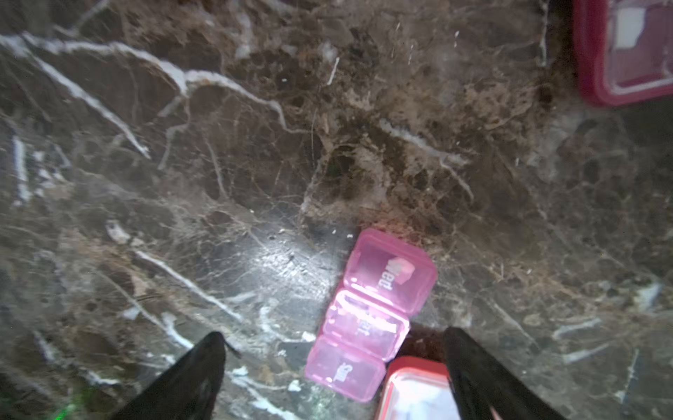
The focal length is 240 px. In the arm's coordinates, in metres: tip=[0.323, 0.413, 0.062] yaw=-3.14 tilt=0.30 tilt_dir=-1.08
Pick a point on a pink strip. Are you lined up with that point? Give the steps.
Pink strip: at (371, 312)
Spot straight below the gripper: (344, 303)
Gap right in the image ≈ 0.013 m
Gap up in the image ≈ -0.003 m
Image right, in the arm's axes = (cos(yaw), sin(yaw)) = (cos(-3.14), sin(-3.14)) = (-1.000, -0.002)
Image up, in the arm's axes = (-sin(yaw), cos(yaw)) = (0.002, -1.000)
Move = gap right × image right + gap up × image up = 0.013 × (-1.000, -0.002) + (-0.003) × (0.002, -1.000) = (-0.013, 0.003) m
Target = tip + move = (0.323, 0.413) + (-0.013, 0.003) = (0.310, 0.416) m
Distance to move = √((-0.013)² + 0.003²) = 0.013 m
Lined up (within 0.02 m)? 0.013 < 0.02, so yes
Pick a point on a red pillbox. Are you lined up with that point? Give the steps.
Red pillbox: at (414, 389)
Spot straight below the gripper: (344, 303)
Gap right in the image ≈ 0.040 m
Gap up in the image ≈ -0.050 m
Image right, in the arm's axes = (cos(yaw), sin(yaw)) = (cos(-3.14), sin(-3.14)) = (-1.000, -0.002)
Image up, in the arm's axes = (-sin(yaw), cos(yaw)) = (0.002, -1.000)
Move = gap right × image right + gap up × image up = 0.040 × (-1.000, -0.002) + (-0.050) × (0.002, -1.000) = (-0.040, 0.050) m
Target = tip + move = (0.323, 0.413) + (-0.040, 0.050) = (0.283, 0.463) m
Distance to move = √((-0.040)² + 0.050²) = 0.064 m
Lined up (within 0.02 m)? 0.064 ≥ 0.02, so no
